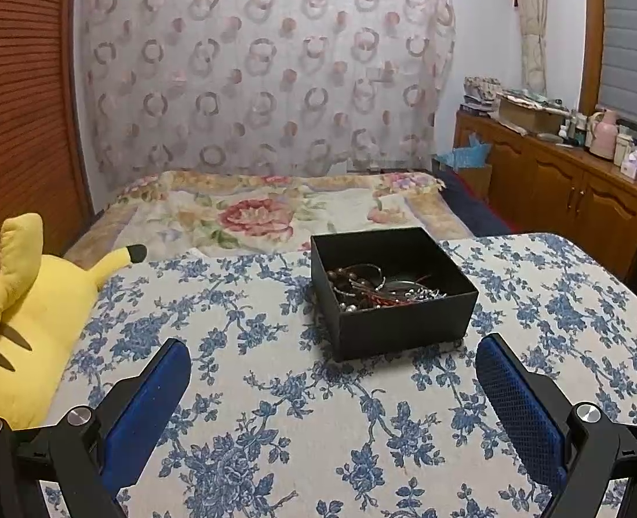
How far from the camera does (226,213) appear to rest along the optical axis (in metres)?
1.217

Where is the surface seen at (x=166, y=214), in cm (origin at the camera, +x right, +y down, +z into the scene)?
(-52.1, -14.5, 113.4)

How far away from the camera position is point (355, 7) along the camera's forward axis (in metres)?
1.714

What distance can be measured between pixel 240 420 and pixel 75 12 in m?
2.394

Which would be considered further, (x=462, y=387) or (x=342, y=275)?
(x=342, y=275)

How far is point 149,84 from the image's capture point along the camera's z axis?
174.7 cm

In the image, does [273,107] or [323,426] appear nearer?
[323,426]

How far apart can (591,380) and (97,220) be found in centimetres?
134.6

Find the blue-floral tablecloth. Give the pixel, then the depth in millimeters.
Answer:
[306,454], 225 millimeters

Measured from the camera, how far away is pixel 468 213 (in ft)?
4.065

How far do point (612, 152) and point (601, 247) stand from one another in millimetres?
509

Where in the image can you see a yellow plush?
(16, 326)

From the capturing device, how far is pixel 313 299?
37.6cm

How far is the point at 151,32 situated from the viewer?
5.208 feet

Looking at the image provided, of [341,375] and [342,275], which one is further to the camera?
[342,275]

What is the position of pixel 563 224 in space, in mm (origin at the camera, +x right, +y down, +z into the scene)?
(1138, -145, 1372)

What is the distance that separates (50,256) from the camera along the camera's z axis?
1.769ft

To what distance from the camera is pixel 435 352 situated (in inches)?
12.11

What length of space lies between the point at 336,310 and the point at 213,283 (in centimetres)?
17.6
